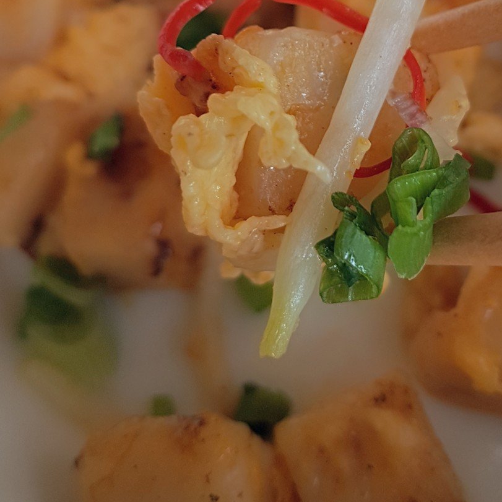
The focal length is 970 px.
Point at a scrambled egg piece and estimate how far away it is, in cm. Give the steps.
Pixel: (225, 145)
Edge pixels: (227, 255), (233, 41)
Span in pixels = sqrt((233 - 227)**2 + (255 - 41)**2) = 214 px
Actual span ~ 2.0 cm
Distance from the camera = focal length * actual span / span in pixels = 970 * 2.0 / 214 = 9.1 cm
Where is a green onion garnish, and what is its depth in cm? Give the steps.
Pixel: (398, 216)
Edge pixels: (325, 301), (456, 155)
Span in pixels = sqrt((456 - 325)**2 + (301 - 155)**2) = 196 px
Actual span ~ 1.8 cm
Distance from the camera = focal length * actual span / span in pixels = 970 * 1.8 / 196 = 8.9 cm
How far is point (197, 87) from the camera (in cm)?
9.6
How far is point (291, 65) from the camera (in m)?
0.099
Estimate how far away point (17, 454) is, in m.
0.130
